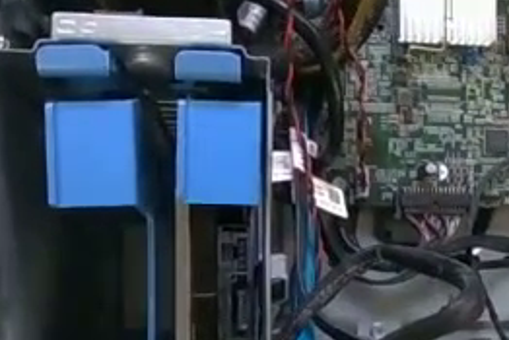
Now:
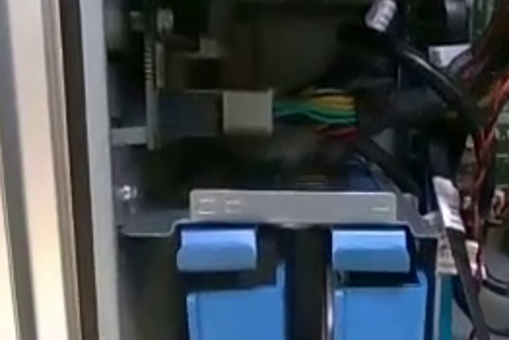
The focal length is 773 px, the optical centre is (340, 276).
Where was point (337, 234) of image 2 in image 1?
[179, 54]
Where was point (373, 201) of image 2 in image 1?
[211, 27]
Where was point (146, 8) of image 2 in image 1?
out of view
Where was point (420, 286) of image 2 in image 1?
[255, 103]
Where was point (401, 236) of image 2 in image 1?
[235, 56]
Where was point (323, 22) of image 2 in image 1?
hidden
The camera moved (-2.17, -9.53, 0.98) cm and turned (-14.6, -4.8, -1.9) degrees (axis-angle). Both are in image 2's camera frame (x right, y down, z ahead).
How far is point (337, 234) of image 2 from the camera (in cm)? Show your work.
Match in image 1: (179, 54)
Lens distortion: small
Without the rotation = (179, 54) rotated by (14.6, 4.8, 1.9) degrees = (243, -181)
Shift in y = -181 − 234 = -415 px
Pixels from centre = -181 − 276 = -457 px
Depth = (focal length × move down − pixels from centre × move ahead) / shift = (773 × (-9.53) − (-457) × 0.98) / (-415) = (-7366.69 − (-447.86)) / (-415) = -6918.83 / (-415) = 16.7 cm
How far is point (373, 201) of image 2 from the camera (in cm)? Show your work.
Match in image 1: (211, 27)
Lens distortion: small
Without the rotation = (211, 27) rotated by (14.6, 4.8, 1.9) degrees = (278, -215)
Shift in y = -215 − 201 = -416 px
Pixels from centre = -215 − 276 = -491 px
Depth = (focal length × move down − pixels from centre × move ahead) / shift = (773 × (-9.53) − (-491) × 0.98) / (-416) = (-7366.69 − (-481.18)) / (-416) = -6885.51 / (-416) = 16.6 cm
